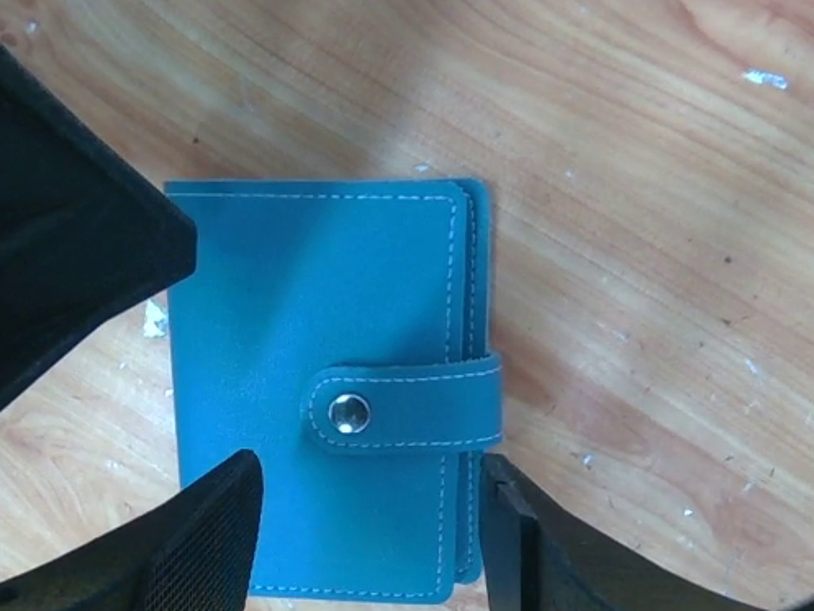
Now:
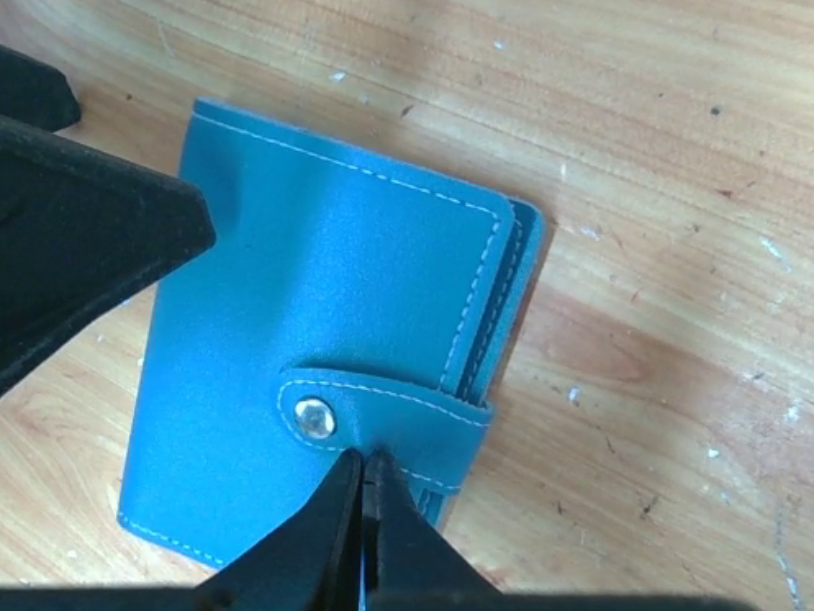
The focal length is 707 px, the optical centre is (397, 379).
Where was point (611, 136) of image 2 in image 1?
[648, 264]
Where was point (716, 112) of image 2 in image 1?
[728, 261]
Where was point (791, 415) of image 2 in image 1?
[747, 488]
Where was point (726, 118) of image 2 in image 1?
[734, 267]
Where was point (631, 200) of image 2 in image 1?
[655, 315]
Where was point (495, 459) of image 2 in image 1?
hidden
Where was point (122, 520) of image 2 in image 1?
hidden
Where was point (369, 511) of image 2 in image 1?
on the gripper
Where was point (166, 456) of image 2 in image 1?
hidden
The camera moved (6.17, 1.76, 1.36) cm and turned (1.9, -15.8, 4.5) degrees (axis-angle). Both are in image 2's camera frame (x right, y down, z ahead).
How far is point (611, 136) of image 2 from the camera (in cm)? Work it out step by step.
In image 1: (648, 264)
Lens distortion: small
With the camera's turn undone = (648, 264) rotated by (-1.9, 15.8, -4.5) degrees = (885, 242)
Disparity in x = 885 - 611 = 274 px
Pixels from centre = 885 - 397 = 488 px
Depth = (focal length * move right - pixels from centre * move ahead) / disparity = (707 * 6.17 - 488 * 1.36) / 274 = (4362.19 - 663.68) / 274 = 3698.51 / 274 = 13.5 cm
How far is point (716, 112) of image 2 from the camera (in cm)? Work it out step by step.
In image 1: (728, 261)
Lens distortion: small
With the camera's turn undone = (728, 261) rotated by (-1.9, 15.8, -4.5) degrees = (993, 226)
Disparity in x = 993 - 716 = 277 px
Pixels from centre = 993 - 397 = 596 px
Depth = (focal length * move right - pixels from centre * move ahead) / disparity = (707 * 6.17 - 596 * 1.36) / 277 = (4362.19 - 810.56) / 277 = 3551.63 / 277 = 12.8 cm
